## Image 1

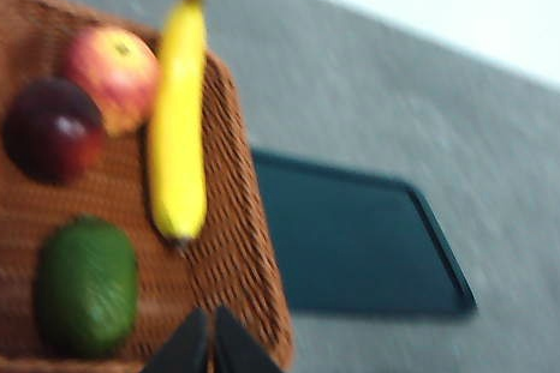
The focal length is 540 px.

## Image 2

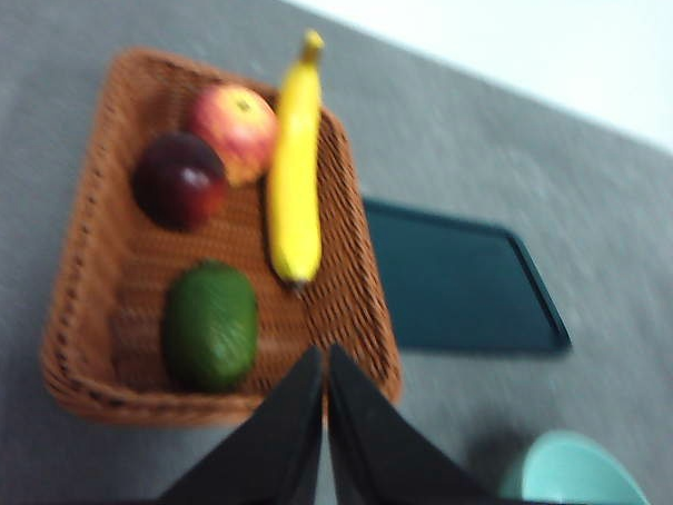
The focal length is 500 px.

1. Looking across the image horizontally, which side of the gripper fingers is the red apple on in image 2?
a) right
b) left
b) left
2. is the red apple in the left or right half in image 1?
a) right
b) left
b) left
